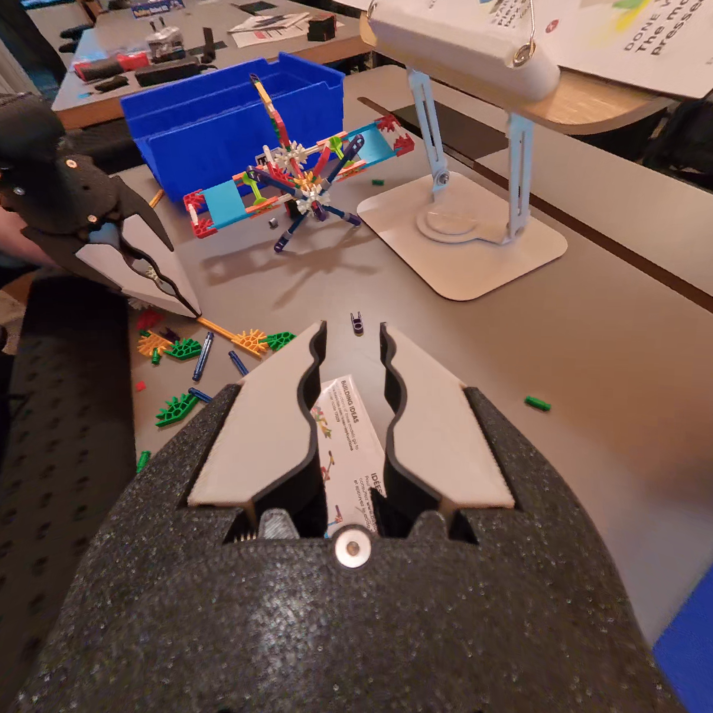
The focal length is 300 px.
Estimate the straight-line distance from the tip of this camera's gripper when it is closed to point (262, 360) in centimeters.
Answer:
16.2

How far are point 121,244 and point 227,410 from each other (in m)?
0.30

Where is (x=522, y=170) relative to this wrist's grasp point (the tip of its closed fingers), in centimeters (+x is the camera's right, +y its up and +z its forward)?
(14.4, 14.6, 10.7)

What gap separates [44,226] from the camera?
238 millimetres

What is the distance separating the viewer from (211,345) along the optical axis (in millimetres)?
303

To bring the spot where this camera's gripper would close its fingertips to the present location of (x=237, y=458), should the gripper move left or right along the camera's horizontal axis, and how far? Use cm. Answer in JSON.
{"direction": "left", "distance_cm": 2.9}

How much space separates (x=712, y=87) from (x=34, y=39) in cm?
289.0

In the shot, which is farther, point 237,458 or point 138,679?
point 237,458

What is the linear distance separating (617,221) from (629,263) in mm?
74

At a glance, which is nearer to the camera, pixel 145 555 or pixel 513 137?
pixel 145 555

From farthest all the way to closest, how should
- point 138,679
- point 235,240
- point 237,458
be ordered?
point 235,240, point 237,458, point 138,679

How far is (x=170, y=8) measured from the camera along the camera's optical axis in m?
1.34

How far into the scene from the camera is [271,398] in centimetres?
8.9

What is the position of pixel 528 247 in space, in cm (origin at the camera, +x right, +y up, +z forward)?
(19.2, 12.2, 33.3)

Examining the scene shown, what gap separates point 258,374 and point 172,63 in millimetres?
894

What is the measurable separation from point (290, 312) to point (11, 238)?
0.25 meters

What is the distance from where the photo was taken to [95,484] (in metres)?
0.22

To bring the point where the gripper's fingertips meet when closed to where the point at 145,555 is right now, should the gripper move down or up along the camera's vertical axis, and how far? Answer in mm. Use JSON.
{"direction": "down", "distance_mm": 50}

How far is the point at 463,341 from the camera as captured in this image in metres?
0.28

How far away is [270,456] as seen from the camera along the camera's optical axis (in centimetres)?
7.1

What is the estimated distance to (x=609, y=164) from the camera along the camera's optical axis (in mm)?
414

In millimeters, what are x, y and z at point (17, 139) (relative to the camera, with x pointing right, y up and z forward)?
(-199, 128, 176)

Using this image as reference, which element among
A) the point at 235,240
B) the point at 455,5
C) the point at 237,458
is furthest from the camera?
the point at 235,240

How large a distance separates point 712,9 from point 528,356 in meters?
0.20

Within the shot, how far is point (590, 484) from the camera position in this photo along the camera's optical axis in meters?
0.20

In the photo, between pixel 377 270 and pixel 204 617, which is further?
pixel 377 270

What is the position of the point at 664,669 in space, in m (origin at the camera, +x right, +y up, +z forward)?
(0.154, -0.156, 0.149)
